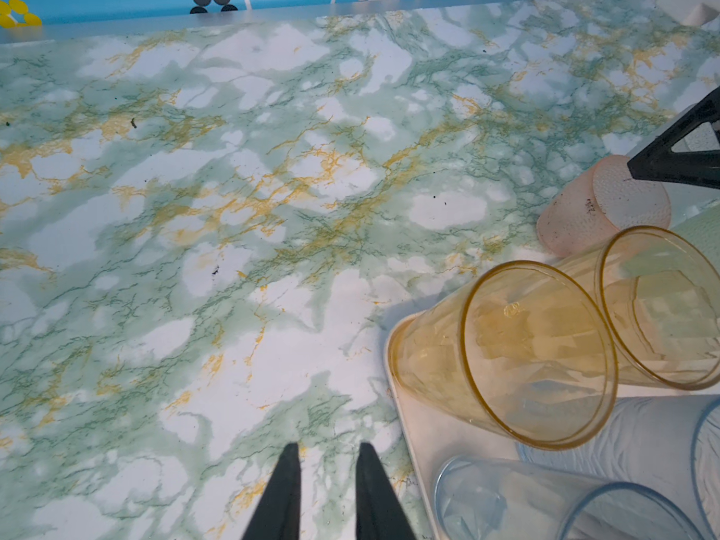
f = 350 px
How much more forward travel do the fingers need to be level with the frosted tumbler at (716, 451), in inches? Answer in JSON.

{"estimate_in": 3.1}

To center the gripper on the frosted tumbler at (716, 451), go left or right? Answer in JSON.

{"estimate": "right"}

